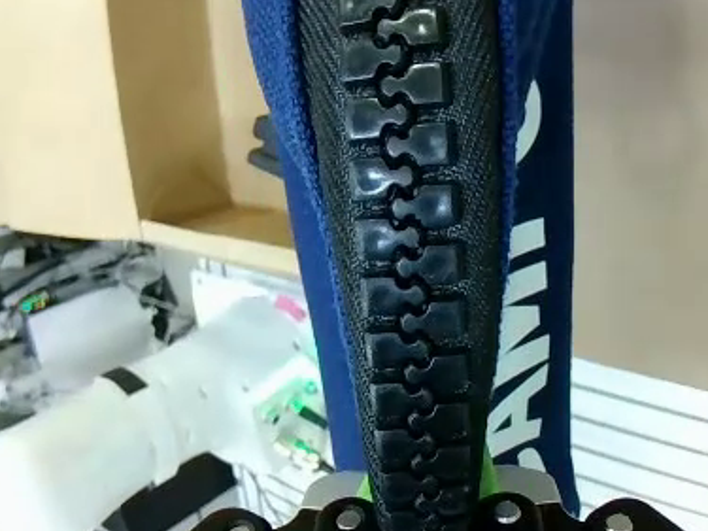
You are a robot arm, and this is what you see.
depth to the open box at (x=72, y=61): 17.3 inches
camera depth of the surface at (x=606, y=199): 13.0 inches
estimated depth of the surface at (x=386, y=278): 3.3 inches
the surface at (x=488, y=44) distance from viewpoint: 3.0 inches
